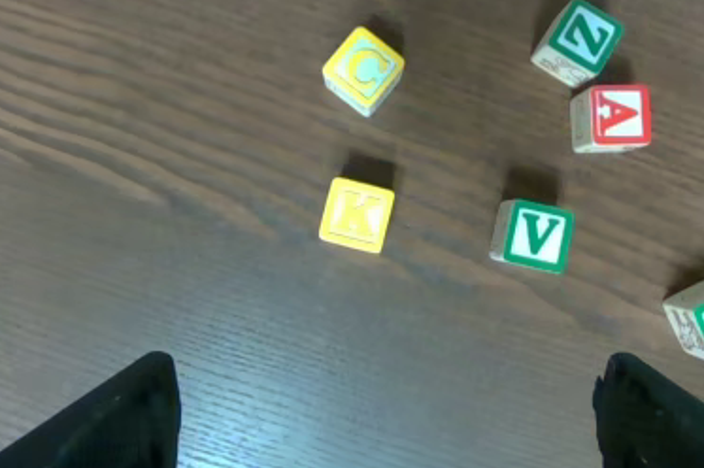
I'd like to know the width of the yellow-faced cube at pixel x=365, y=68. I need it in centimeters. 3.2 centimeters.
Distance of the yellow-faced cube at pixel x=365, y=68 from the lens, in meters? 0.295 meters.
